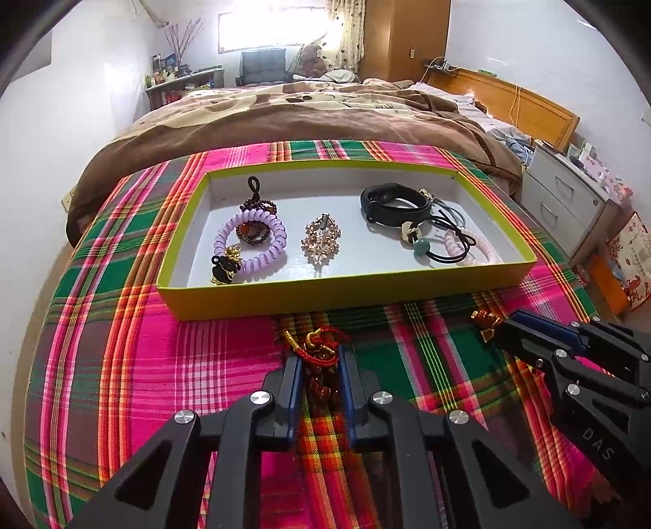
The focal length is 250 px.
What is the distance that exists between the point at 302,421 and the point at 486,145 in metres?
1.085

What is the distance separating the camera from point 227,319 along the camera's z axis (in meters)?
0.147

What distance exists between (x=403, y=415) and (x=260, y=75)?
2801 mm

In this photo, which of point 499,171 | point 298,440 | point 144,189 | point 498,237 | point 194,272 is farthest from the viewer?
point 499,171

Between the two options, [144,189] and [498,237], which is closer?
[498,237]

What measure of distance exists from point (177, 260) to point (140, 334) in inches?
2.27

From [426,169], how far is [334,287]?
0.201 m

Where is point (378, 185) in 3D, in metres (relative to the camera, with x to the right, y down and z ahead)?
(0.053, -0.093, 0.218)

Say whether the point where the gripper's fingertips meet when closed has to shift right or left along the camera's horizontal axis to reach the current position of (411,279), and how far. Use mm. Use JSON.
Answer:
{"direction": "right", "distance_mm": 52}

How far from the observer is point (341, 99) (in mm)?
860

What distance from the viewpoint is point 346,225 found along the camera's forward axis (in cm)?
20.6

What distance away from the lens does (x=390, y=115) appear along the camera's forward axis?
772mm

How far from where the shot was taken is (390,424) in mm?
65

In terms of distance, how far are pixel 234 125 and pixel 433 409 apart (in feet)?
2.517

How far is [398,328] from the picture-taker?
0.488ft

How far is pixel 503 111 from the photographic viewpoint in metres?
0.969

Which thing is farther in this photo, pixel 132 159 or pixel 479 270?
pixel 132 159

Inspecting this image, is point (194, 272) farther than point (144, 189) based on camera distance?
No

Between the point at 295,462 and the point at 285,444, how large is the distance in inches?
1.99

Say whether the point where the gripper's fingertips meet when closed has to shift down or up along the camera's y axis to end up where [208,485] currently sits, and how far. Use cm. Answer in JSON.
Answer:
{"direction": "down", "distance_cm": 6.5}

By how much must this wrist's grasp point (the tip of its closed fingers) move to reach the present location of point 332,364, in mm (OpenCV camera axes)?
(5, 5, -10)

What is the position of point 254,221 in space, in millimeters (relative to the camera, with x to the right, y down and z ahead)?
(-52, -48, 183)

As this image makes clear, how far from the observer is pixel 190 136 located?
0.530 m

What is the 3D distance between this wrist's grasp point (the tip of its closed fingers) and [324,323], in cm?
2.2

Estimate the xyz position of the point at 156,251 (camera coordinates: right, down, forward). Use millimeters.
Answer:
(-147, -29, 184)

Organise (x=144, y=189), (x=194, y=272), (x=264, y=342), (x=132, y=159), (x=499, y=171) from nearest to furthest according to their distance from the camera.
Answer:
(x=264, y=342) < (x=194, y=272) < (x=144, y=189) < (x=132, y=159) < (x=499, y=171)

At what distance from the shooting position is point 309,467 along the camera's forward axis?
0.097 meters
